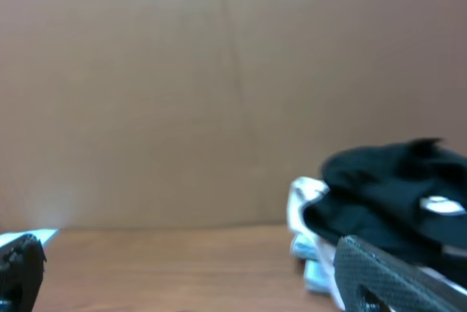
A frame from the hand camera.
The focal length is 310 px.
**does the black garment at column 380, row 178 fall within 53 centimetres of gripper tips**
Yes.

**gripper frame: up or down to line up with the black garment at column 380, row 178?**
Down.

